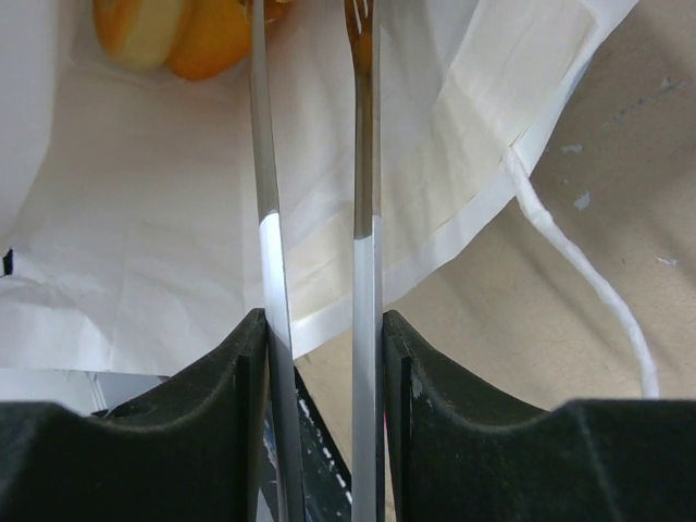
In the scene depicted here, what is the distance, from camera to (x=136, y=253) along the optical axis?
0.696 ft

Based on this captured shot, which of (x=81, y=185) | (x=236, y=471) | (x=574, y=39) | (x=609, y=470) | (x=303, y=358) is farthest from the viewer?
(x=303, y=358)

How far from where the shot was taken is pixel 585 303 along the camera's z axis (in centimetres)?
19.4

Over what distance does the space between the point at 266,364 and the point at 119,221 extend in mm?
136

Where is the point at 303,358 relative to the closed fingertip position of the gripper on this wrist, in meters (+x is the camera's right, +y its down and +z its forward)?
(-0.026, 0.054, 0.199)

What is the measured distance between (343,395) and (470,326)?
11.8cm

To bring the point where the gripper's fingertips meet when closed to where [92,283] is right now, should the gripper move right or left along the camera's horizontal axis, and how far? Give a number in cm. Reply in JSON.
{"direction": "left", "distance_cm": 10.2}

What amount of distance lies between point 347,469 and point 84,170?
24.7 cm

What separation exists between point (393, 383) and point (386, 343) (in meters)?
0.014

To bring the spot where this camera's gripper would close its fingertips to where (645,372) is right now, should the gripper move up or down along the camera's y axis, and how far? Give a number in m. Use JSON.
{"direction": "down", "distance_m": 0.024}

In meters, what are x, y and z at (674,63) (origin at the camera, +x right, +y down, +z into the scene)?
(0.112, -0.068, 0.164)

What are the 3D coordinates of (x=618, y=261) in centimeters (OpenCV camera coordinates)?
(10.4, 0.0, 18.4)

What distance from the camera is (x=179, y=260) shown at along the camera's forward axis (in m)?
0.219

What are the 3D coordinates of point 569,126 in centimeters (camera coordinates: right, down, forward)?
(8.9, -5.4, 19.2)

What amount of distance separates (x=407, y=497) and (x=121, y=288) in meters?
0.156

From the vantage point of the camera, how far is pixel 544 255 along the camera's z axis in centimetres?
20.5

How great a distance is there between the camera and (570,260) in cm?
19.5

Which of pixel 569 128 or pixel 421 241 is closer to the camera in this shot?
pixel 421 241

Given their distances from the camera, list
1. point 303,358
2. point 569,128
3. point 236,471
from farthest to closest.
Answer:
point 303,358, point 569,128, point 236,471

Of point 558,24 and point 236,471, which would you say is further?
point 558,24

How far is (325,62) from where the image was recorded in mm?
245

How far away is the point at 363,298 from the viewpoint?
0.132m

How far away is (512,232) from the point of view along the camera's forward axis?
0.704 ft

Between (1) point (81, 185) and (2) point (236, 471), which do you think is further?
(1) point (81, 185)

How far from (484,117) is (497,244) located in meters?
0.082

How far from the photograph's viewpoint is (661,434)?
33mm

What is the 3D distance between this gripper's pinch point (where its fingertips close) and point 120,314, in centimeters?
9.8
